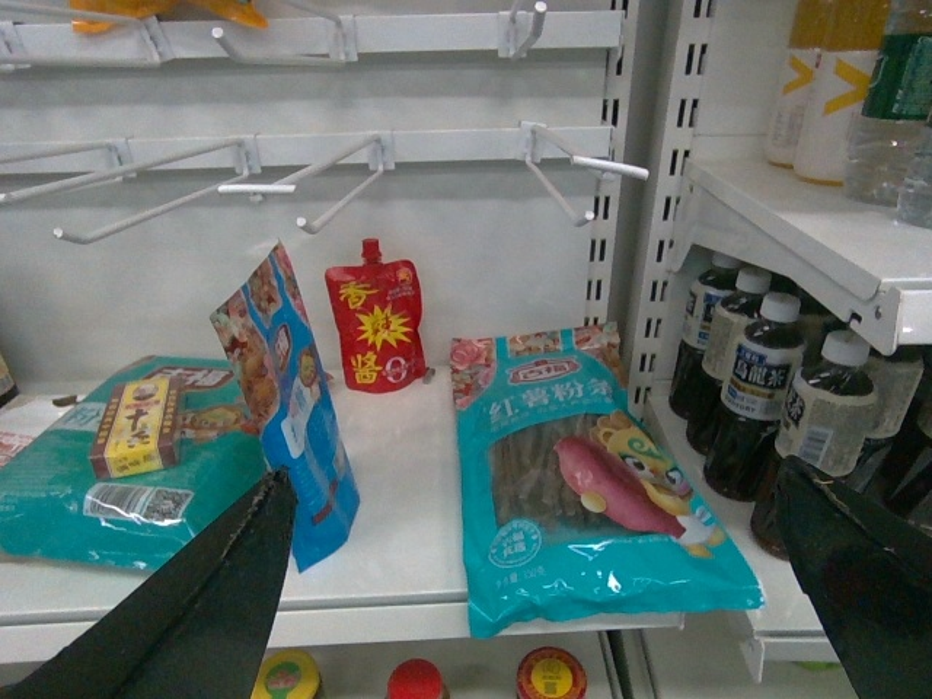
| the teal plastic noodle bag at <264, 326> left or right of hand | left |
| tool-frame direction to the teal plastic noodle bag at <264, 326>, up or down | down |
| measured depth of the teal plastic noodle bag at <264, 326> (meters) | 0.397 |
